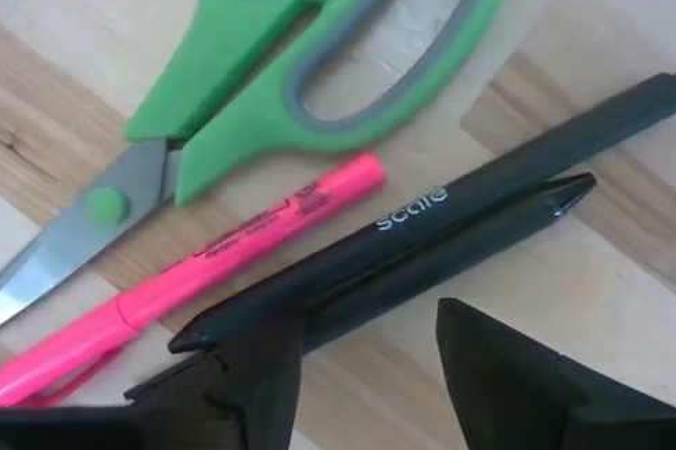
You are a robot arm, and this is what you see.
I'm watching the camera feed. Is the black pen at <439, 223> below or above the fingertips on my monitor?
above
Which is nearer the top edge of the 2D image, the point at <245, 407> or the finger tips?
the finger tips
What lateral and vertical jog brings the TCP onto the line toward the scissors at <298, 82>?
left: 1.8 cm and up: 5.3 cm
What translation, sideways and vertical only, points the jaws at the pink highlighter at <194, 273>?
left: 4.4 cm and up: 0.8 cm
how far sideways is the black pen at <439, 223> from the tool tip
right: 1.6 cm
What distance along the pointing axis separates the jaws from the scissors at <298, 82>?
1.7 cm
